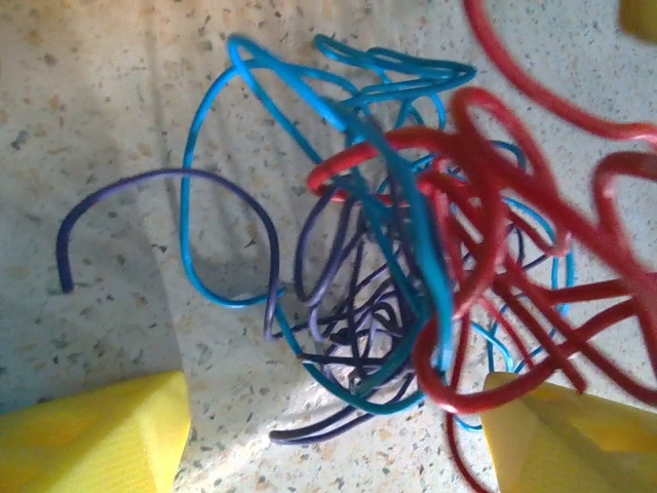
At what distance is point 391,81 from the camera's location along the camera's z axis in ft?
0.40

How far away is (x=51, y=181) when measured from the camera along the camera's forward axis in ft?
0.27

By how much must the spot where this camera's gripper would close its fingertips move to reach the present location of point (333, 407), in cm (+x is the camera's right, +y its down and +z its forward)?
(0.0, 1.2, 2.2)

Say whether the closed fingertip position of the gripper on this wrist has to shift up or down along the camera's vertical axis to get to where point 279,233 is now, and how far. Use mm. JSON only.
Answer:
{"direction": "up", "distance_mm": 37}

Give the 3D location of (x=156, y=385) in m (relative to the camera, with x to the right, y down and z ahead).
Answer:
(-0.035, 0.028, 0.081)

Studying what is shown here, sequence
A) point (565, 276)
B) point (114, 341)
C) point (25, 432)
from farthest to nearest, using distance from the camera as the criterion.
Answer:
point (565, 276) > point (114, 341) > point (25, 432)

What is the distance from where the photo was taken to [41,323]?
0.265 feet

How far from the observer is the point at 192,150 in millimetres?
94

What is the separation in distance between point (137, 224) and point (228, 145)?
0.095 ft

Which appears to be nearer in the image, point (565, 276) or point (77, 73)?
point (77, 73)

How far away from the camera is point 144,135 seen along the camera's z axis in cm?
9.0

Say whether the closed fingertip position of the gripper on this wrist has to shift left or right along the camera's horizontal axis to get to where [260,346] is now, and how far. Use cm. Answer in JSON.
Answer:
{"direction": "left", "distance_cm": 1.9}

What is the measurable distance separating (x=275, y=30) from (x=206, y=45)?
0.065ft

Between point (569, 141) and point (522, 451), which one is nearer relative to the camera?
point (522, 451)

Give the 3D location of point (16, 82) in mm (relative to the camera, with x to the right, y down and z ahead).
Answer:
(-62, -32, 78)

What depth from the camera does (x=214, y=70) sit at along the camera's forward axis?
3.82 inches

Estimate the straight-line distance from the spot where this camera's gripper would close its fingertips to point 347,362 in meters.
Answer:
0.01

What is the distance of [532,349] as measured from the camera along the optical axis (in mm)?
157

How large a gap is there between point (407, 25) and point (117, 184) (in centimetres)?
10.0

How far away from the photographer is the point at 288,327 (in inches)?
4.20

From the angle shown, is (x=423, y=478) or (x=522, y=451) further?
(x=423, y=478)

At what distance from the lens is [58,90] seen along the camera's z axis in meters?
0.08

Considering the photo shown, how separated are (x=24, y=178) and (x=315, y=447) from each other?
3.82 inches

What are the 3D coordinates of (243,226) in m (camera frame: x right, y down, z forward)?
(-0.021, -0.005, 0.101)

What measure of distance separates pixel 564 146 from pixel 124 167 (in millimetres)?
171

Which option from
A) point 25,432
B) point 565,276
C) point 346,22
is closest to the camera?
point 25,432

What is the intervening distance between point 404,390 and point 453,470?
1.75 inches
